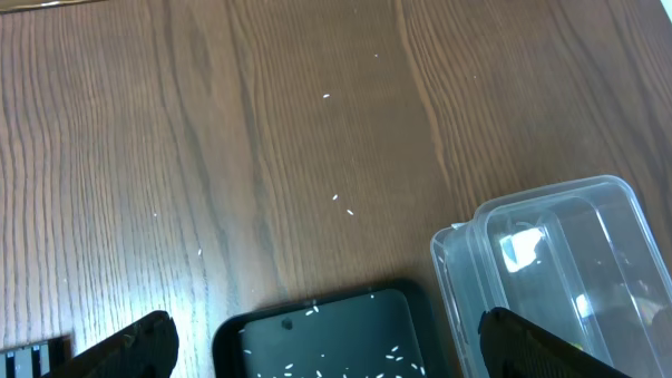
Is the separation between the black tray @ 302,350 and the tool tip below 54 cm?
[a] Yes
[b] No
a
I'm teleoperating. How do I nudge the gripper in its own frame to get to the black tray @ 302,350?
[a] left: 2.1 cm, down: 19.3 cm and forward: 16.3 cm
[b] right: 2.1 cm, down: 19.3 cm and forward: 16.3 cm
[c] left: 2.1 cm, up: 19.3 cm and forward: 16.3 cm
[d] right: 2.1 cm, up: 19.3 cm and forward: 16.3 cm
a
